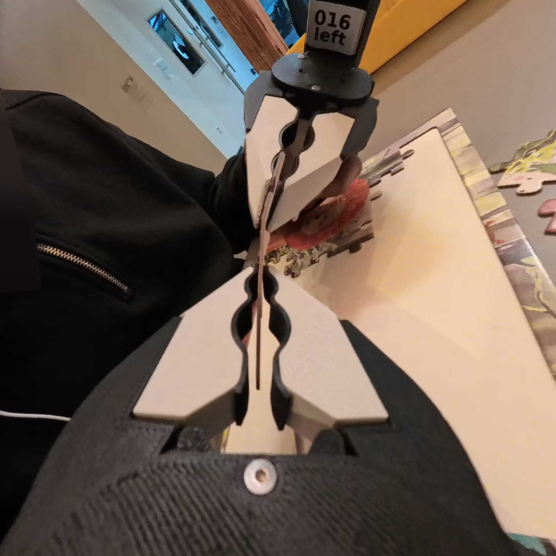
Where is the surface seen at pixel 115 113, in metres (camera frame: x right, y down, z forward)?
(-2.002, -2.001, 3.287)

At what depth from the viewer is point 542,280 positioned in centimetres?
13.0

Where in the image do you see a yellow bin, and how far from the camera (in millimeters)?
[427, 15], 359 millimeters

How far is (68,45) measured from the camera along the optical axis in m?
2.866

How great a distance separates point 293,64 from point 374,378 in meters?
0.222

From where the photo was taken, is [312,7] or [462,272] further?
[312,7]

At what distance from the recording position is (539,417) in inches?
4.10

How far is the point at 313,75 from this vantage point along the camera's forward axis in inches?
7.79

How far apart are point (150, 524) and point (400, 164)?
0.924ft

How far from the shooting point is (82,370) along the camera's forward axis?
7.93 inches

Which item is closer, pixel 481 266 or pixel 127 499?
pixel 127 499

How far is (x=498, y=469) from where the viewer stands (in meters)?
0.102

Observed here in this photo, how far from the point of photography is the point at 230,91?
4198mm

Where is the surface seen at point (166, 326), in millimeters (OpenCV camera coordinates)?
(-38, 17, 88)

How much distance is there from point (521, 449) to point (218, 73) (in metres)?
5.131

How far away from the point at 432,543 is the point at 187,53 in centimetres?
503.5

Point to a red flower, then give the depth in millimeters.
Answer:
(330, 220), 273 millimeters

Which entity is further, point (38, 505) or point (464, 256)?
point (464, 256)

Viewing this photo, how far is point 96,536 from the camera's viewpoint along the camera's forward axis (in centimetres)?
3.9
